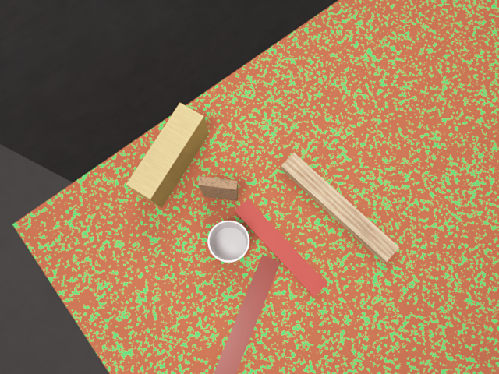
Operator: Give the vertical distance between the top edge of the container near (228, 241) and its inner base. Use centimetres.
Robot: about 5.7 cm
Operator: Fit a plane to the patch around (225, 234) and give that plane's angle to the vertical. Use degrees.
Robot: about 89°
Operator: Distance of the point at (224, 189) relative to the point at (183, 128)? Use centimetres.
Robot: about 11.5 cm
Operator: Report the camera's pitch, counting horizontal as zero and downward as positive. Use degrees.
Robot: about 79°
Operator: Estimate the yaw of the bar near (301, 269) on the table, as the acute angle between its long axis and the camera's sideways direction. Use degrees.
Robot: about 47°
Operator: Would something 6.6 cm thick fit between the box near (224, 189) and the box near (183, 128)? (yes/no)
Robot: no
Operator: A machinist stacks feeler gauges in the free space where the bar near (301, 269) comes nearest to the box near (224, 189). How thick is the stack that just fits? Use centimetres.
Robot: about 1.0 cm
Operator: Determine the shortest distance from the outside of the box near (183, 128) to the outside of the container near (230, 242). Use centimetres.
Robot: about 9.7 cm
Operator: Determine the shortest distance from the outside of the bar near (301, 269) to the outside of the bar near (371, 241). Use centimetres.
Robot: about 7.7 cm
